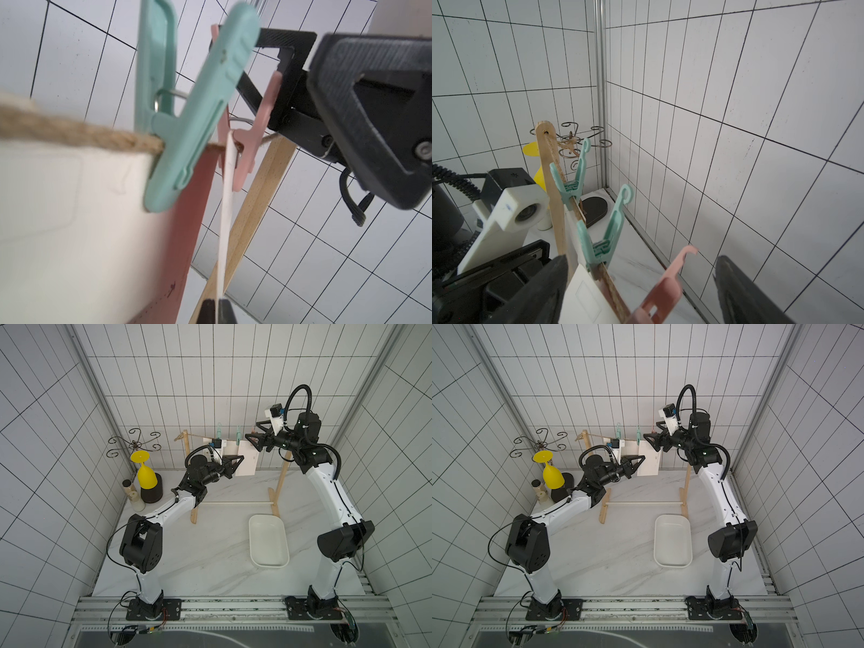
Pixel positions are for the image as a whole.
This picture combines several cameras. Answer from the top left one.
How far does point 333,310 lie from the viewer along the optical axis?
0.57 metres

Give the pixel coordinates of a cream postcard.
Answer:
(14, 239)

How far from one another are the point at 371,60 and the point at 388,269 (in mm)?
615

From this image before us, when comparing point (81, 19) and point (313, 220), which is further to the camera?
point (313, 220)

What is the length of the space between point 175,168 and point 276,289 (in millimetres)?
678

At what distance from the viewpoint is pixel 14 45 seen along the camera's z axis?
0.25 metres

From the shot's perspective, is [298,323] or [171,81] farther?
[298,323]

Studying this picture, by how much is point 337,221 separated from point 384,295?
18.3 centimetres

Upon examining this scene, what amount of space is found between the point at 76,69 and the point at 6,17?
0.277 ft

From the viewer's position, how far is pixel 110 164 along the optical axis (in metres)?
0.05

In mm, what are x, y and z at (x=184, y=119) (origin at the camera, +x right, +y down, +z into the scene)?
(-8, -10, 62)

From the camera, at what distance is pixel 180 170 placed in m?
0.06

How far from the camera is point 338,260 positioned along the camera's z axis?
0.56m

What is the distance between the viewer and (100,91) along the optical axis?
36.3cm

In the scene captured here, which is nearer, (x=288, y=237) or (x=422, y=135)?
(x=422, y=135)

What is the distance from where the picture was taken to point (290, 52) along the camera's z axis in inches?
6.30

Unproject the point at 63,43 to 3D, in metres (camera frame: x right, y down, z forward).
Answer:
(-0.192, -0.138, 0.294)

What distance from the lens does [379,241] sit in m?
0.52
